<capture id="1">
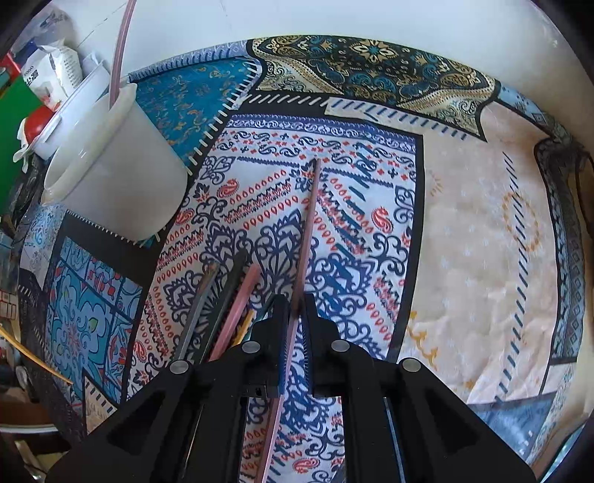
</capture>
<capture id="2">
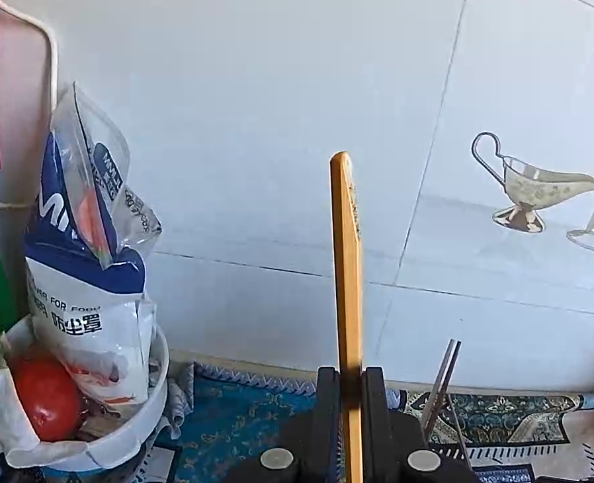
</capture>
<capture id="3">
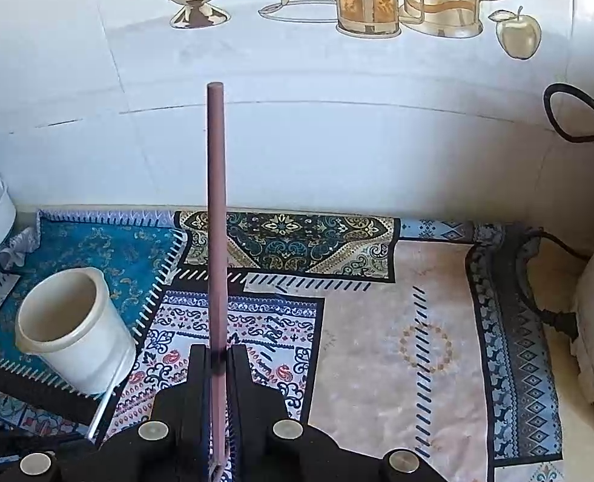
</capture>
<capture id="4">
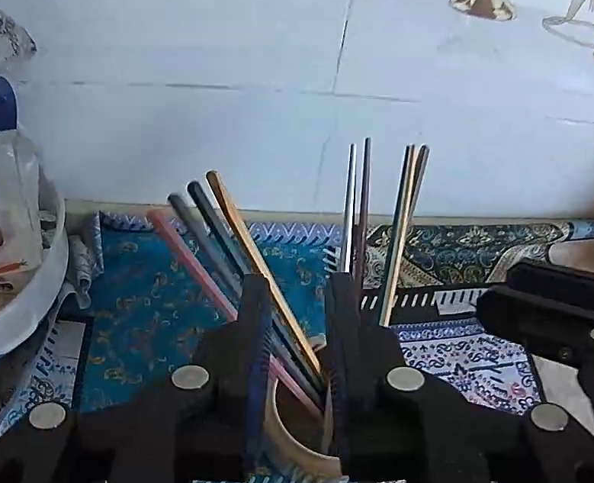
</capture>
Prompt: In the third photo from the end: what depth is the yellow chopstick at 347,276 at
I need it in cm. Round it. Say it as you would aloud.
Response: Eleven centimetres.

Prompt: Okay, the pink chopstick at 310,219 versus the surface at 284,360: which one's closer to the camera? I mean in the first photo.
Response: The surface at 284,360.

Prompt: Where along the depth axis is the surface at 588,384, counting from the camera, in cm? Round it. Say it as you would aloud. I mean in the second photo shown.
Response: Forty-one centimetres.

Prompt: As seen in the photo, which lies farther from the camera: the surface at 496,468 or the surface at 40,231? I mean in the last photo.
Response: The surface at 40,231.

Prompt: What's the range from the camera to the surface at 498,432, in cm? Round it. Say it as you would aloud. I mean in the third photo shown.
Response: Twenty-seven centimetres.

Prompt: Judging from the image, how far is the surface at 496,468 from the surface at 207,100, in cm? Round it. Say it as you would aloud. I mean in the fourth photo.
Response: Thirty-two centimetres.

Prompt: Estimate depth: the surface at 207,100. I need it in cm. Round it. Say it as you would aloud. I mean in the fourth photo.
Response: Thirty-four centimetres.

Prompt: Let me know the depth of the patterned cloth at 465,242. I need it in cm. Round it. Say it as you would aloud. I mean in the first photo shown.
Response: Twelve centimetres.

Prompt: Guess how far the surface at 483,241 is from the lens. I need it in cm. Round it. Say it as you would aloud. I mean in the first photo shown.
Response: Twelve centimetres.

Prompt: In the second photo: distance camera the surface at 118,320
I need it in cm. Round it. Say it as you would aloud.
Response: Twenty-eight centimetres.

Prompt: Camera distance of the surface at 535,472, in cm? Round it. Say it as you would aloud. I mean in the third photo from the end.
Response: Thirty-six centimetres.

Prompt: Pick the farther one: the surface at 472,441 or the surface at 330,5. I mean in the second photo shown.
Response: The surface at 472,441.

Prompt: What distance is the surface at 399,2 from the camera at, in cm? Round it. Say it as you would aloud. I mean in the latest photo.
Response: Twenty-nine centimetres.

